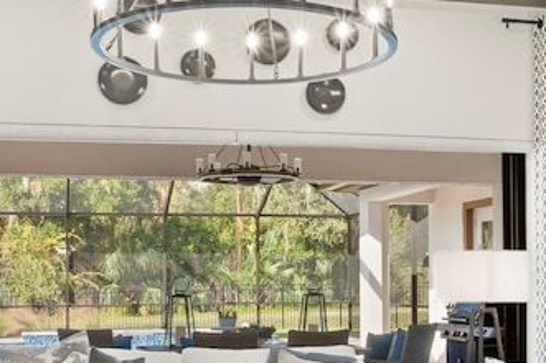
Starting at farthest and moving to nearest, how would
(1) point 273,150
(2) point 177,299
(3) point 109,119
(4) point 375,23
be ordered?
(2) point 177,299, (1) point 273,150, (3) point 109,119, (4) point 375,23

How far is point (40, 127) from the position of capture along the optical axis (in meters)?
5.81

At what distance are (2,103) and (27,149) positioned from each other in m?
3.84

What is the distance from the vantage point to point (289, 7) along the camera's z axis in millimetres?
2863

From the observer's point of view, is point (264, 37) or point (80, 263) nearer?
point (264, 37)

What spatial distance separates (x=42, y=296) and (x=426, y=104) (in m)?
6.31

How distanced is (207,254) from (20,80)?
6149 mm

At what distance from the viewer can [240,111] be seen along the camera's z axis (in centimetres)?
611

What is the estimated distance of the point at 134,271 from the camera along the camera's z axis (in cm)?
1122

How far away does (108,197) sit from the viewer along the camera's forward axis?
11357mm

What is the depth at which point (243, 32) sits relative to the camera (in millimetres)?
6126

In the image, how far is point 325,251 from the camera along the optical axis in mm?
12728

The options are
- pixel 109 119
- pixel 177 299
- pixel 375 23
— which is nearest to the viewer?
pixel 375 23

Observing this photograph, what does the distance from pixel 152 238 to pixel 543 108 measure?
19.9 feet

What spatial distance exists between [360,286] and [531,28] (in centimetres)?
685

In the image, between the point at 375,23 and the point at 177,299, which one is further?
the point at 177,299

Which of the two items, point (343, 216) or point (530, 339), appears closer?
point (530, 339)

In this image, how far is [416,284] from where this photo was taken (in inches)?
517

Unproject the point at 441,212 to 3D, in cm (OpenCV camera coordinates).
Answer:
(235, 43, 1297)

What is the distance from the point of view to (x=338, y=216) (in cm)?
1298

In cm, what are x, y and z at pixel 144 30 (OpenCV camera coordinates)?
(-80, -94, 583)

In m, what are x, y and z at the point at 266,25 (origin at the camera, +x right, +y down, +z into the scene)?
(-0.04, -1.00, 6.05)

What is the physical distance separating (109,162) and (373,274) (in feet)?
15.4
